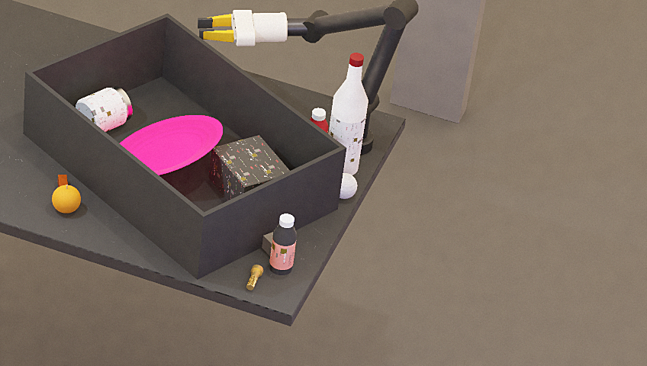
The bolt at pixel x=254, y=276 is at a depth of 4.80 metres.
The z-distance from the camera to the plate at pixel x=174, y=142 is 5.09 metres.
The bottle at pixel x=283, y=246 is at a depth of 4.79 metres.
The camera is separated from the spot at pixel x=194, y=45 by 5.19 metres.
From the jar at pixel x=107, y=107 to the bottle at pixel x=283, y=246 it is 0.58 metres.
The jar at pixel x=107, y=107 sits 5.09 metres from the camera.
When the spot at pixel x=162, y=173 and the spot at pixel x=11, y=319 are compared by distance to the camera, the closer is the spot at pixel x=162, y=173.
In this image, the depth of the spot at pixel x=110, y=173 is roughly 4.90 metres.
